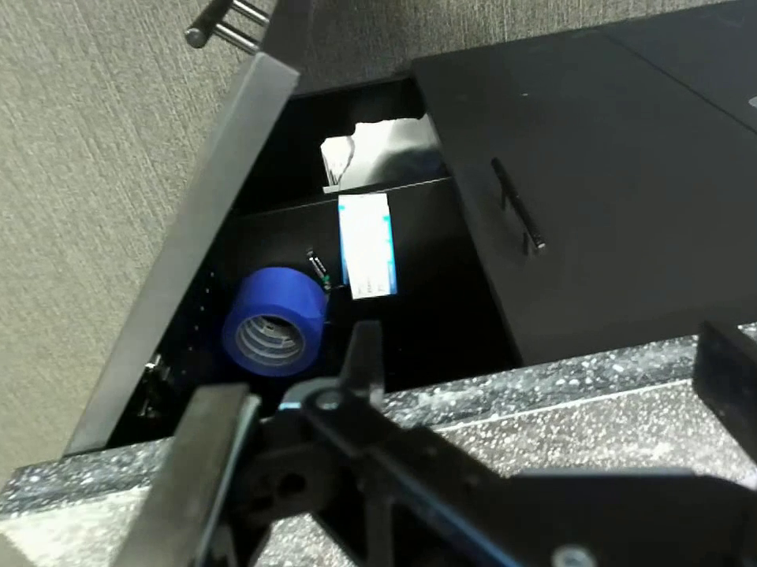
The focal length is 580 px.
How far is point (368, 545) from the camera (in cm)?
10.0
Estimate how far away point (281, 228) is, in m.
0.673
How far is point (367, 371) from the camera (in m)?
0.129
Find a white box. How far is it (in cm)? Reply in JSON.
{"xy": [367, 247], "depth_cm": 66.0}
